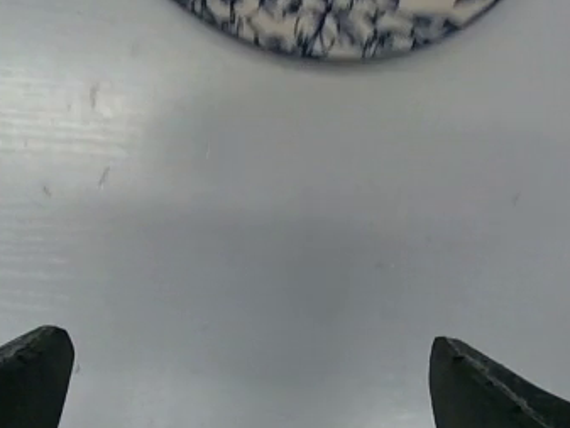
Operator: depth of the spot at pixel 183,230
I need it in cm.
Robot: About 31.9 cm
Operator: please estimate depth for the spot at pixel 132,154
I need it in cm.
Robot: About 31.2 cm
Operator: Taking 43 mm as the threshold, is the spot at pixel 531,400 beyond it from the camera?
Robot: Yes
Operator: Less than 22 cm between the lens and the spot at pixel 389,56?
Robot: No
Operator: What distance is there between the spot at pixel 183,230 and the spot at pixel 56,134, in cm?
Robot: About 7.3 cm
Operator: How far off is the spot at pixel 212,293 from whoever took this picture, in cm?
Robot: About 32.5 cm
